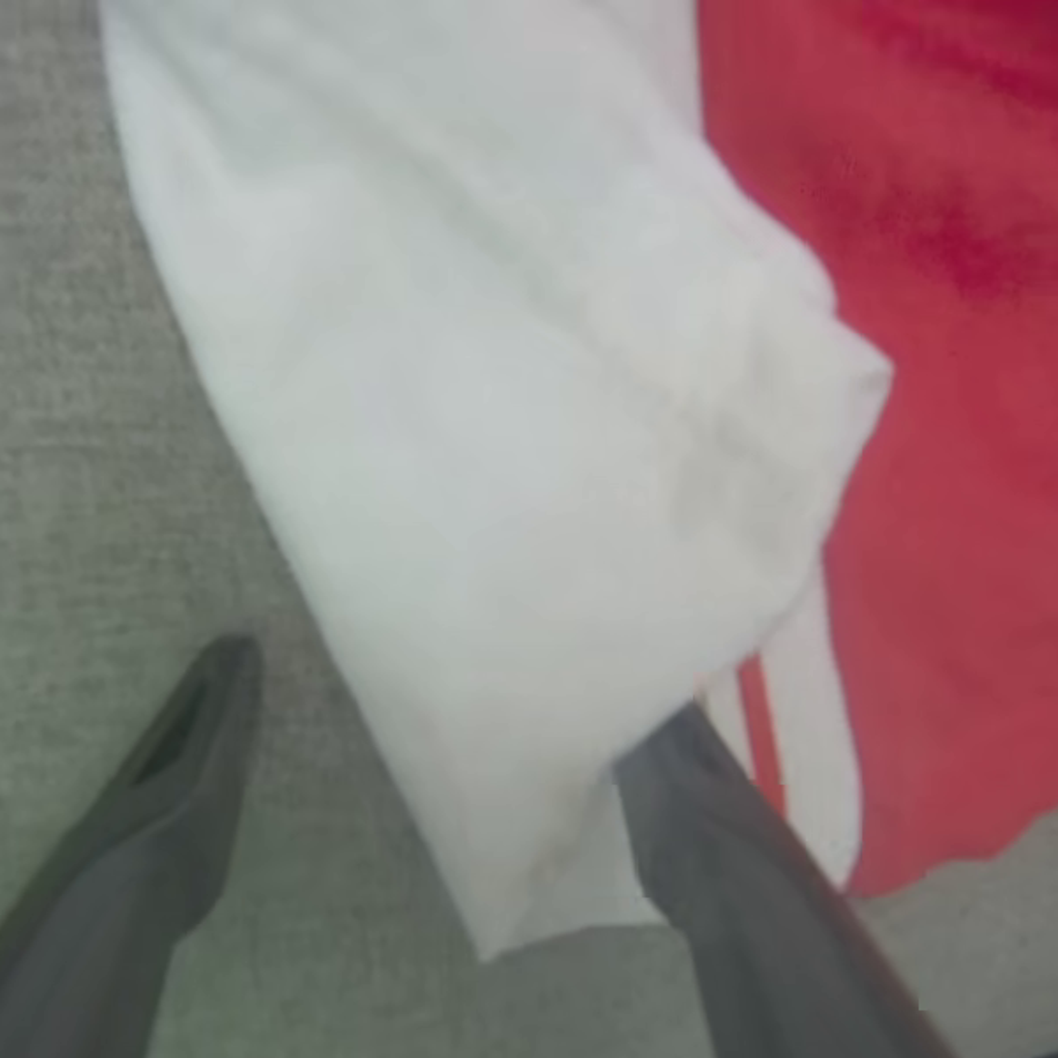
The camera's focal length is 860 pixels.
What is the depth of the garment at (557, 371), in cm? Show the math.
Actual size ≈ 6.6 cm
Endpoints: (264, 512), (808, 252)
Size in pixels = √((808 − 264)² + (512 − 252)²) = 603 px
Distance from the camera = focal length × actual size ÷ size in pixels = 860 × 6.6 ÷ 603 = 9.4 cm
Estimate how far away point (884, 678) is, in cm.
11.1
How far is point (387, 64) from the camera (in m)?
0.080
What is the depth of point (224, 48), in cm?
7.9
